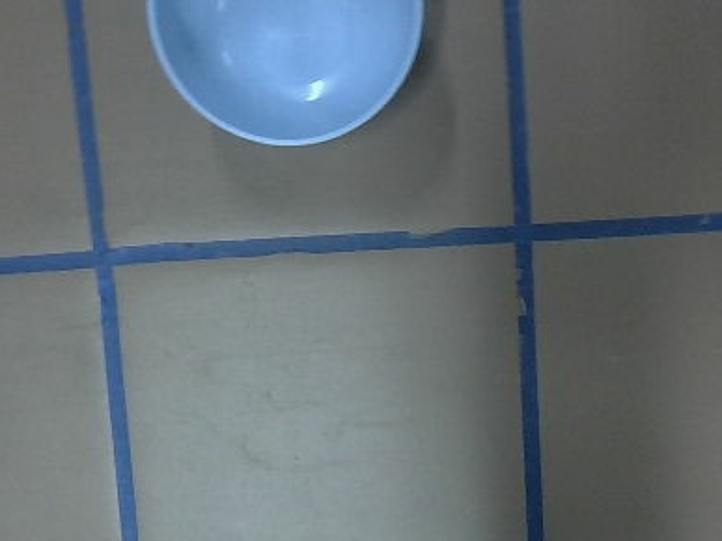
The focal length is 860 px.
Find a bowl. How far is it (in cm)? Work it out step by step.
Location: (282, 12)
Opposite edges: (150, 27), (420, 27)
Size in the image = 420 - 150 = 270 px
True size ≈ 13.4 cm
Depth = focal length * true size / size in the image = 860 * 13.4 / 270 = 42.7 cm
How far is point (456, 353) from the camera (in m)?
0.502
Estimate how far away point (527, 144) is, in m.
0.487
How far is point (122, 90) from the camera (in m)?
0.487
